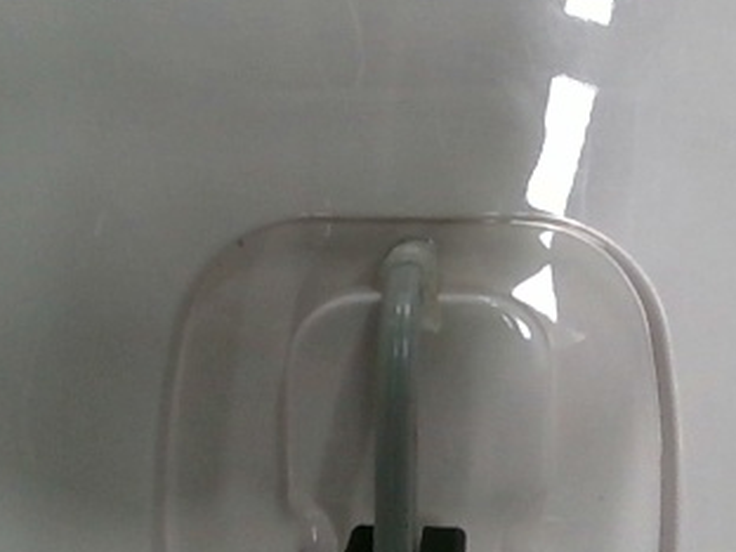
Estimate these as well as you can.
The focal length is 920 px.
spatial distance pixel [345, 451] to pixel [104, 194] (inches) = 2.6
range pixel [48, 57] to pixel [38, 404] (inches) = 2.5
camera-to-pixel [48, 57] distance (inches) = 6.6
pixel [161, 104] depth value (inches) = 6.6
camera depth of pixel [274, 123] (inches) = 6.6
